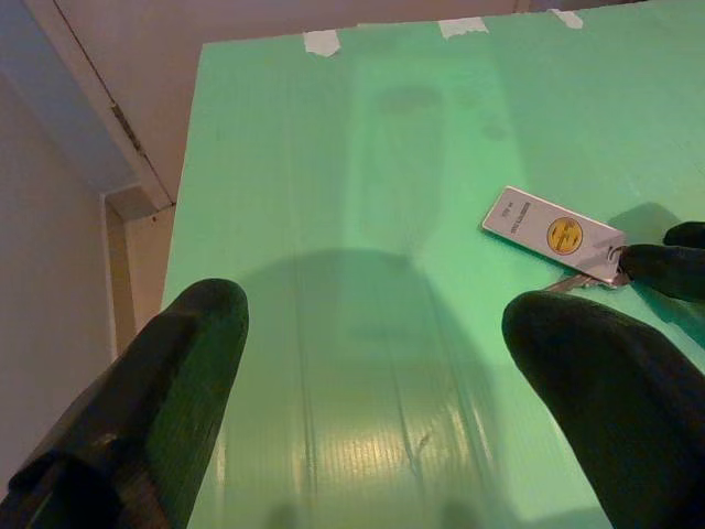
Please tell me how long the tag is.
=> 7.8 cm
